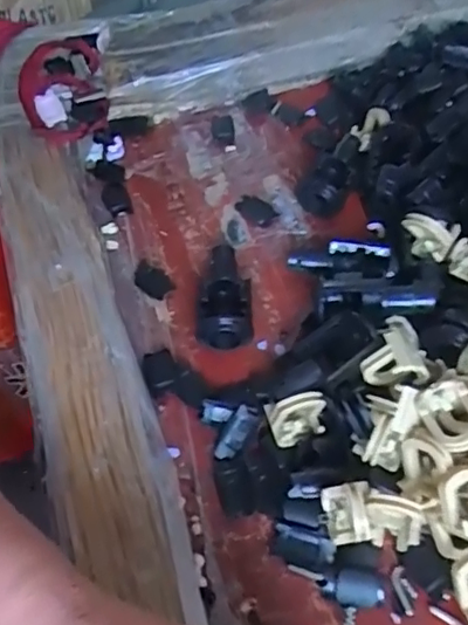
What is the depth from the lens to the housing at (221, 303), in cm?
31.6
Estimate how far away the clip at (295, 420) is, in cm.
27.5
